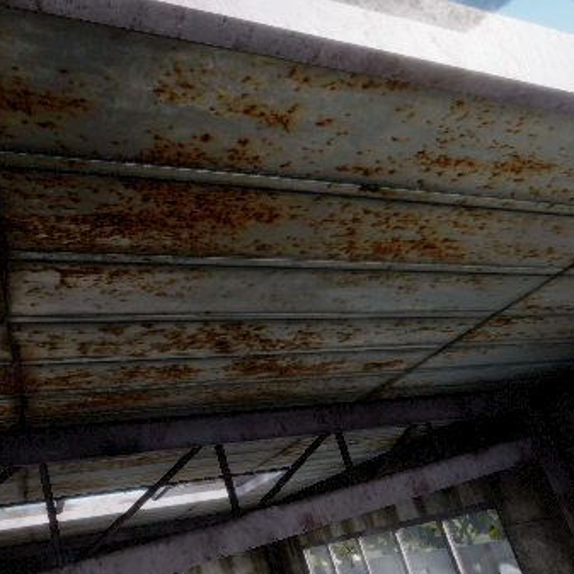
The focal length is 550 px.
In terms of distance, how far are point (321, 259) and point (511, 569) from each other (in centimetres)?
3016

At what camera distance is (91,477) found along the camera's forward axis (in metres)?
5.33

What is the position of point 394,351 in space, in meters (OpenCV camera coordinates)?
(0.71, 0.46, 3.70)

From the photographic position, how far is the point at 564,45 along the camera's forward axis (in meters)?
1.89

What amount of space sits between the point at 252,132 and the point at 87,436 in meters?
2.83

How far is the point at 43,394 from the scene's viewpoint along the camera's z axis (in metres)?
3.05

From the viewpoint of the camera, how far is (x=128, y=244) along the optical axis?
78.0 inches

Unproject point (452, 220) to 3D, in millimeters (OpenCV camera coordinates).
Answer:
(664, -249, 2348)

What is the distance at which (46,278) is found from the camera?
6.72 ft

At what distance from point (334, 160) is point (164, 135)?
557mm

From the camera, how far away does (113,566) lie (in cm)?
330

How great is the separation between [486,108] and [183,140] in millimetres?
920

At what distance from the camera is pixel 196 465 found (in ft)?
19.3

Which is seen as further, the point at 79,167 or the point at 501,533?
the point at 501,533

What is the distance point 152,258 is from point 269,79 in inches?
33.5

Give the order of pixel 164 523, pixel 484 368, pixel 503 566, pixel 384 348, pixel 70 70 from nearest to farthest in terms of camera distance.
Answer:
pixel 70 70
pixel 384 348
pixel 484 368
pixel 164 523
pixel 503 566

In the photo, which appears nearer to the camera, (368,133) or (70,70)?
(70,70)

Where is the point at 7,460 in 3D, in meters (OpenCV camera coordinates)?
(-1.87, 1.16, 3.39)

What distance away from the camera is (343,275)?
8.39ft

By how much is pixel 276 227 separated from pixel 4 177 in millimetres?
928

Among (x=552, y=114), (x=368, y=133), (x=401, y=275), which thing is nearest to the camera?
(x=368, y=133)

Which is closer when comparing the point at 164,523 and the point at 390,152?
the point at 390,152

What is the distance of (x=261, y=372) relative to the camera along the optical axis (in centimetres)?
351
